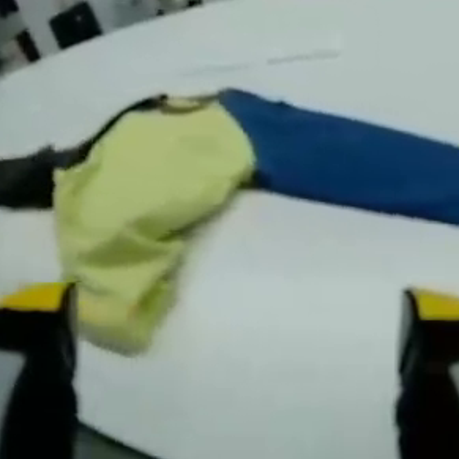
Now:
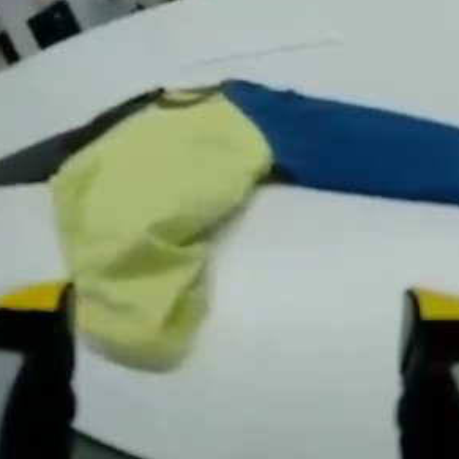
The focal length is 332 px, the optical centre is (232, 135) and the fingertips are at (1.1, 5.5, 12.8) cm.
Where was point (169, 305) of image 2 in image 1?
[141, 293]
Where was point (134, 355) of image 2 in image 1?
[107, 337]
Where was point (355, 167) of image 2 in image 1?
[334, 178]
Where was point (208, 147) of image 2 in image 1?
[199, 152]
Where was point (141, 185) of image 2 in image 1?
[133, 184]
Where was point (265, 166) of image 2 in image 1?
[247, 172]
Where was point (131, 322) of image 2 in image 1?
[107, 306]
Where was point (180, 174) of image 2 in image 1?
[169, 176]
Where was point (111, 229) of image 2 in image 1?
[102, 224]
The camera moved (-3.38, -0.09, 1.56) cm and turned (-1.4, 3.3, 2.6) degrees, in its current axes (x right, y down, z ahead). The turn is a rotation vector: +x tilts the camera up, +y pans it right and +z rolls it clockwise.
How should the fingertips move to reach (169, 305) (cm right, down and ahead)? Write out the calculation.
Match in image 1: (141, 293)
Lens distortion: too large to triangulate
Depth by eye ≈ 22.0 cm
Right of the camera ≈ -4.7 cm
Down from the camera ≈ 12.6 cm
From the fingertips = (right, down, depth) - fingertips = (-4.7, 12.6, 22.0) - (1.1, 5.5, 12.8) = (-5.8, 7.1, 9.2) cm
Would closing now pinch that exact spot? no
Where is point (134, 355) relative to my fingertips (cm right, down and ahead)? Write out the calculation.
Match in image 1: (107, 337)
Lens distortion: too large to triangulate
Depth by eye ≈ 20.8 cm
Right of the camera ≈ -7.6 cm
Down from the camera ≈ 17.1 cm
From the fingertips = (right, down, depth) - fingertips = (-7.6, 17.1, 20.8) - (1.1, 5.5, 12.8) = (-8.7, 11.6, 8.0) cm
Would closing now pinch that exact spot? no
